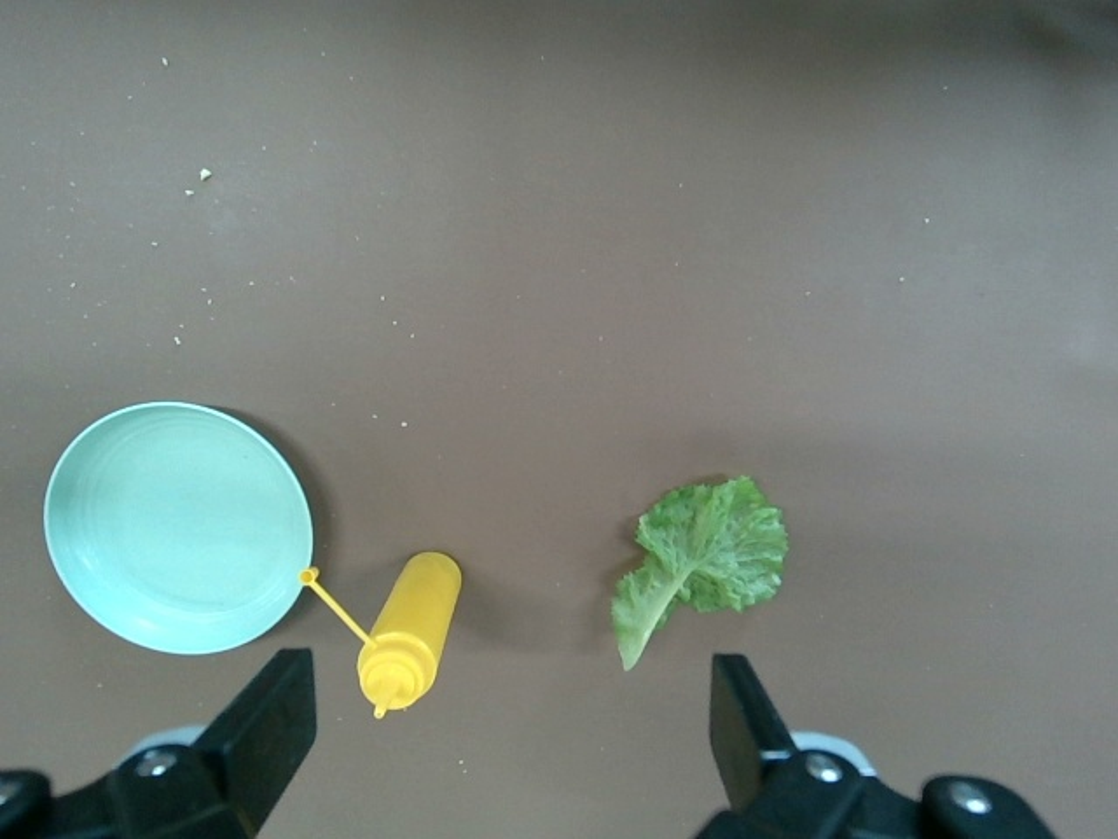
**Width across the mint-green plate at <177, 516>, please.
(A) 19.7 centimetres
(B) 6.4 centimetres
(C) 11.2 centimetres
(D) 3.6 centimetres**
(A) 19.7 centimetres

